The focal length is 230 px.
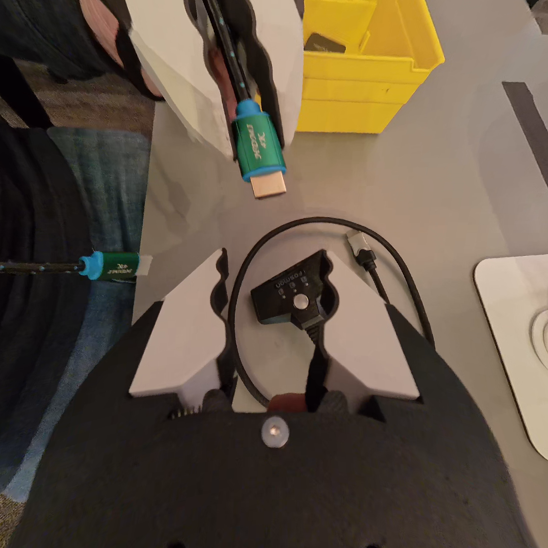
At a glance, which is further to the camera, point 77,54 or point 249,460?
point 77,54

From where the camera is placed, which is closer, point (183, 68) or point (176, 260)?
point (183, 68)

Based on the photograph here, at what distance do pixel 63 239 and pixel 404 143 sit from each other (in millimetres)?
458

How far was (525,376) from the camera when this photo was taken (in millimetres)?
261

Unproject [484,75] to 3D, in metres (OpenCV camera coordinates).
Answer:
(0.372, -0.350, 0.406)

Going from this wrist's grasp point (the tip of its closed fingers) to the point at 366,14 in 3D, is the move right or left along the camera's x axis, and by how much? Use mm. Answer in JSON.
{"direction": "right", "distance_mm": 141}

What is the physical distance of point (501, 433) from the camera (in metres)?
0.245

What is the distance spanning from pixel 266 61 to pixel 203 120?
0.123 ft

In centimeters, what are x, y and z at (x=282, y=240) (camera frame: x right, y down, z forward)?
(1.1, -4.1, 28.2)

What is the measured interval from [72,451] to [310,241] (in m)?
0.263

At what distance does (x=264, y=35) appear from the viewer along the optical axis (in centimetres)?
9.7

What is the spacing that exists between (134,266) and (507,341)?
39.6 cm

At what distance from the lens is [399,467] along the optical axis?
0.147ft

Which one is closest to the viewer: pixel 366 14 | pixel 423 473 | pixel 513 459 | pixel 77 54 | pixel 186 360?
pixel 423 473

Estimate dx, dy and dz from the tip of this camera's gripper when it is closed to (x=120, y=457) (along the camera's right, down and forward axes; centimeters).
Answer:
(-3.1, 5.1, -10.7)

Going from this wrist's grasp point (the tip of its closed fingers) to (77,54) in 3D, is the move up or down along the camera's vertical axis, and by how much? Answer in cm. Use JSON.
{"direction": "up", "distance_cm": 16.6}

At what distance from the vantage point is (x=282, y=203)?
0.969 feet

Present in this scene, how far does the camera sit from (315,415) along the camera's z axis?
2.07 inches

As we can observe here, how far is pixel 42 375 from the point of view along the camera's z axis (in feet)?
0.733

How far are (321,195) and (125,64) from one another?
0.763 feet

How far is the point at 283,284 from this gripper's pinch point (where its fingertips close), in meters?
0.084

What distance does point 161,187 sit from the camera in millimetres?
283

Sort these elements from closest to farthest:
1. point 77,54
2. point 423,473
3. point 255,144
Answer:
1. point 423,473
2. point 255,144
3. point 77,54

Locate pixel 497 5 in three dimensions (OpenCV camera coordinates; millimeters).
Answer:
(462, -555, 475)

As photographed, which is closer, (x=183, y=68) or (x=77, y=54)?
(x=183, y=68)

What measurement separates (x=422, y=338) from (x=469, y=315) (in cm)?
27.6

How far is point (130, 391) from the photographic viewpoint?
6.1 cm
